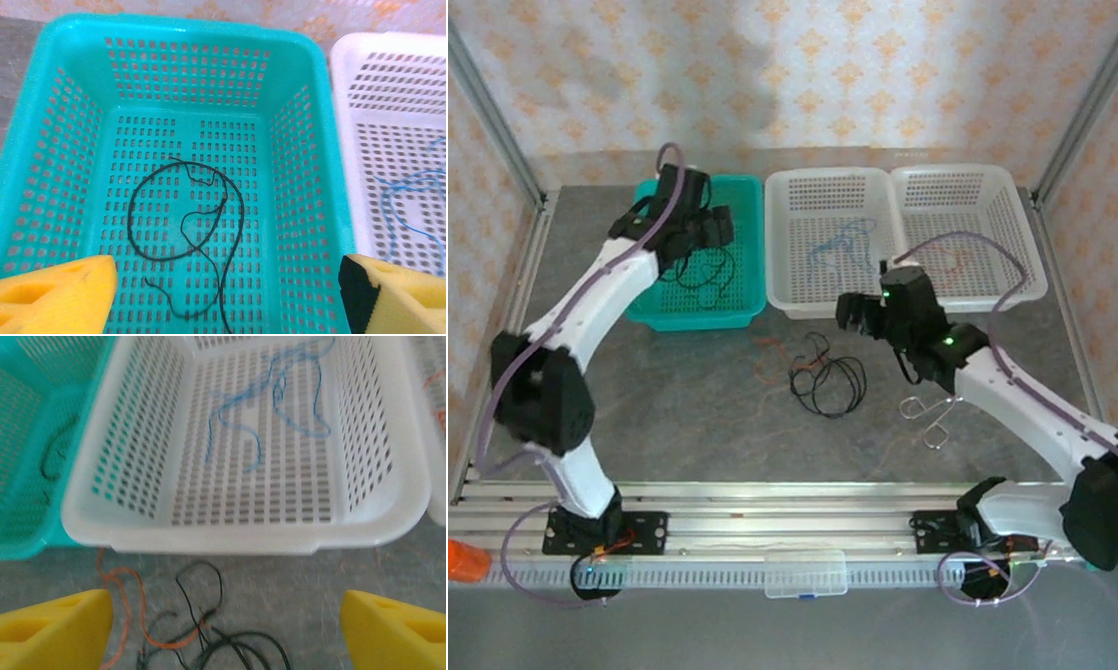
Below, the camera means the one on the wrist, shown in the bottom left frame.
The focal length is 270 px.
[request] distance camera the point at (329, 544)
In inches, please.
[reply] Around 6.0 in.
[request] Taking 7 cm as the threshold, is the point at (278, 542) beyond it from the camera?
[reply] Yes.
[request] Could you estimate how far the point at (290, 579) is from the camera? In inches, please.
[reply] Around 10.0 in.
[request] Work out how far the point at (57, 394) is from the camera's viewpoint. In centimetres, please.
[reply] Around 47.9 cm.
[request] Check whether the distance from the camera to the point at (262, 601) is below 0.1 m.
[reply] No.
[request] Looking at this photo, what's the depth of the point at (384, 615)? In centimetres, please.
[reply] Around 7.1 cm.
